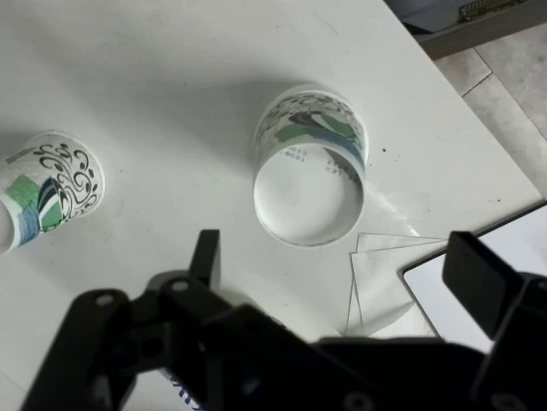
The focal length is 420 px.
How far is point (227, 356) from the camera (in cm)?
9.0
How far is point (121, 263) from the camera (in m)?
0.44
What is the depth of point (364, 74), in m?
0.35
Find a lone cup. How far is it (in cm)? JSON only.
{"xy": [56, 182], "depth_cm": 34.9}
